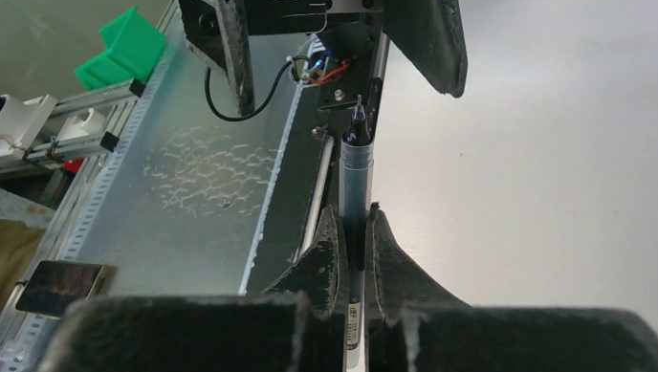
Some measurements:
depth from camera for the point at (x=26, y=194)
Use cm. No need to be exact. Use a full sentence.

Relative to the camera, the point at (x=26, y=194) sits at a depth of 190 centimetres.

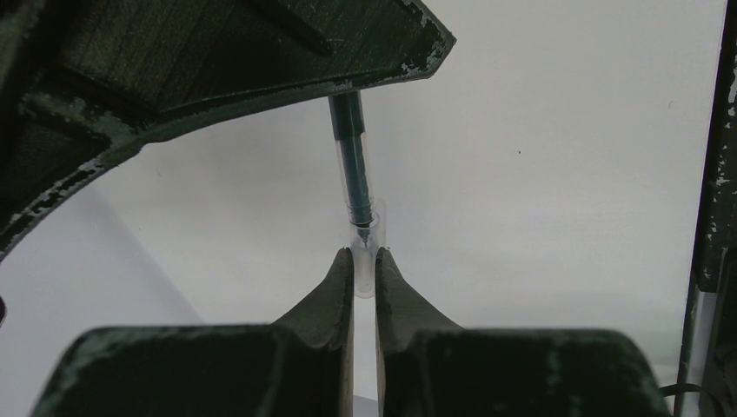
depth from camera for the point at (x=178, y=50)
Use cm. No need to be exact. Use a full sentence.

Relative to the camera, the point at (x=178, y=50) sits at a depth of 7 centimetres.

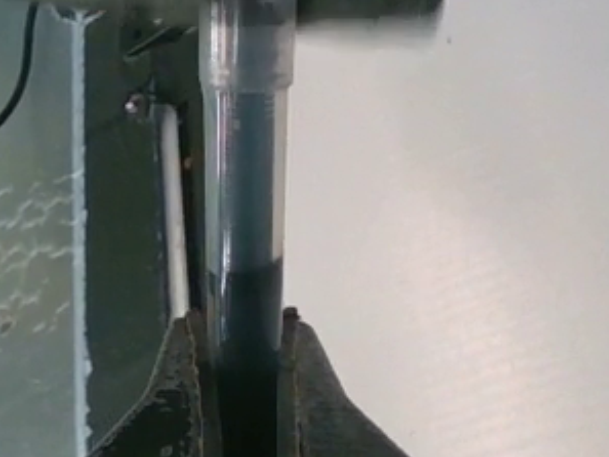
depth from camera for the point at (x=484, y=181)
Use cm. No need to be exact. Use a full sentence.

Relative to the camera, the point at (x=484, y=181) sits at a depth of 35 centimetres.

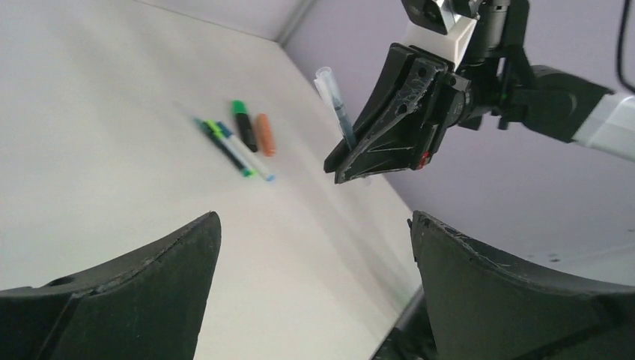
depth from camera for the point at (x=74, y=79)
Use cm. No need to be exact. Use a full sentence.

Relative to the camera, the point at (x=74, y=79) sits at a depth of 38 centimetres.

